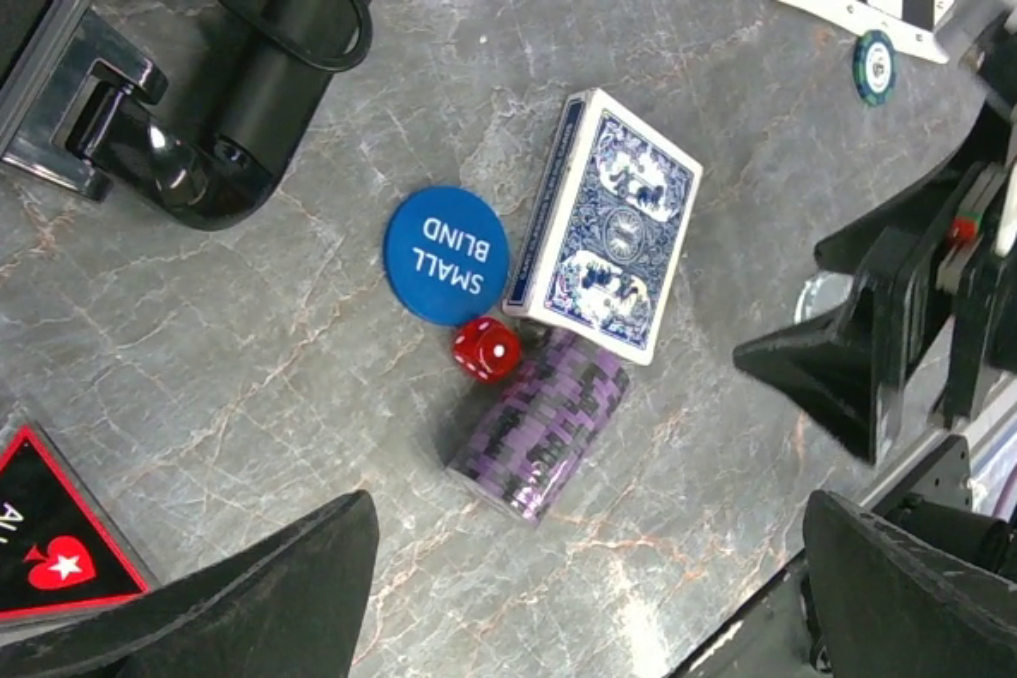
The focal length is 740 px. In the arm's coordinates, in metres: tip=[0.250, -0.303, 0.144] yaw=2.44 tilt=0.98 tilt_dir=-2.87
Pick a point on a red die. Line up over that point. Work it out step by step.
Red die: at (487, 347)
Where the gripper would land: (341, 433)
Gap right in the image ≈ 0.048 m
Gap up in the image ≈ 0.028 m
Image right, in the arm's axes = (cos(yaw), sin(yaw)) = (cos(2.44), sin(2.44)) = (-0.764, 0.645)
Image up, in the arm's axes = (-sin(yaw), cos(yaw)) = (-0.645, -0.764)
Move = gap right × image right + gap up × image up = 0.048 × (-0.764, 0.645) + 0.028 × (-0.645, -0.764) = (-0.055, 0.010) m
Target = tip + move = (0.250, -0.303) + (-0.055, 0.010) = (0.195, -0.293) m
Distance to move = √((-0.055)² + 0.010²) = 0.056 m
Lined up to begin with (within 0.02 m)? 0.056 ≥ 0.02, so no
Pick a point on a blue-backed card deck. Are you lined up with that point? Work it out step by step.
Blue-backed card deck: at (589, 287)
Where the gripper would land: (341, 433)
Gap right in the image ≈ 0.091 m
Gap up in the image ≈ 0.050 m
Image right, in the arm's axes = (cos(yaw), sin(yaw)) = (cos(2.44), sin(2.44)) = (-0.764, 0.645)
Image up, in the arm's axes = (-sin(yaw), cos(yaw)) = (-0.645, -0.764)
Move = gap right × image right + gap up × image up = 0.091 × (-0.764, 0.645) + 0.050 × (-0.645, -0.764) = (-0.102, 0.020) m
Target = tip + move = (0.250, -0.303) + (-0.102, 0.020) = (0.148, -0.283) m
Distance to move = √((-0.102)² + 0.020²) = 0.104 m
Lined up (within 0.02 m)? 0.104 ≥ 0.02, so no
